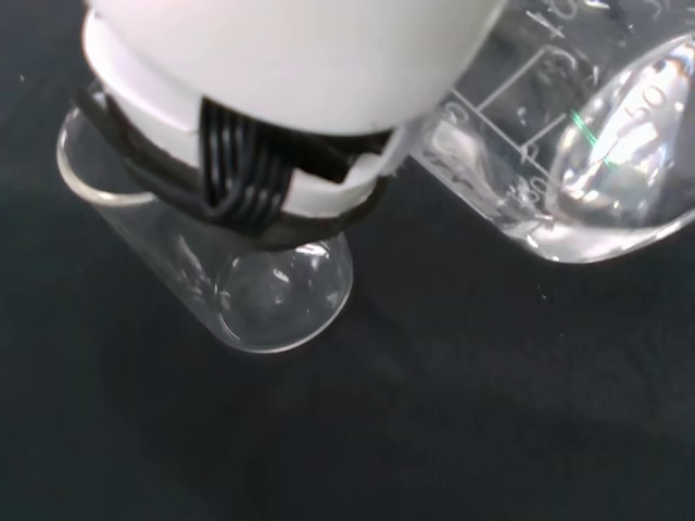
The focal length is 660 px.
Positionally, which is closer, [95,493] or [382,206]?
[95,493]

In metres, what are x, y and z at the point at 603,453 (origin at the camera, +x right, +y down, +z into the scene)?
(0.078, 0.059, 0.207)

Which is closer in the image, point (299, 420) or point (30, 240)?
point (299, 420)

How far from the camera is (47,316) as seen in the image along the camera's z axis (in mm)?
290

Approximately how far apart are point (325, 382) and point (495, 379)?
2.39 inches

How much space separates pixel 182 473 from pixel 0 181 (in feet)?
0.671

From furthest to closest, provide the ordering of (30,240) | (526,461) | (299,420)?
(30,240), (299,420), (526,461)

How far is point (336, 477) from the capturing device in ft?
0.728

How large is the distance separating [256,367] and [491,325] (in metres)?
0.089

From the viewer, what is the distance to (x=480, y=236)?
0.860ft

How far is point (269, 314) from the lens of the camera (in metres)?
0.264

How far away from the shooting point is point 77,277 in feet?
0.983

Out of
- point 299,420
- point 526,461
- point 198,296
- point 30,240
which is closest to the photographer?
point 526,461

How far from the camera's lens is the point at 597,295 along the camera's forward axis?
237mm

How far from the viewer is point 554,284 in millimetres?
243

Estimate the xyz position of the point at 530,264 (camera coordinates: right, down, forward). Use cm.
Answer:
(6.8, 0.1, 25.0)

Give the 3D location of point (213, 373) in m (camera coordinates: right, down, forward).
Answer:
(-0.053, 0.043, 0.255)

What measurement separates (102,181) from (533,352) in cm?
15.2

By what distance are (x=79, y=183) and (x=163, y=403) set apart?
0.320 ft

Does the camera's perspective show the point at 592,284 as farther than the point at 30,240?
No

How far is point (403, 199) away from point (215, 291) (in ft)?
0.287

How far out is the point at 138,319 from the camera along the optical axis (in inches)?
10.94

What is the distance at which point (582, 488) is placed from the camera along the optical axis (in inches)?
7.98
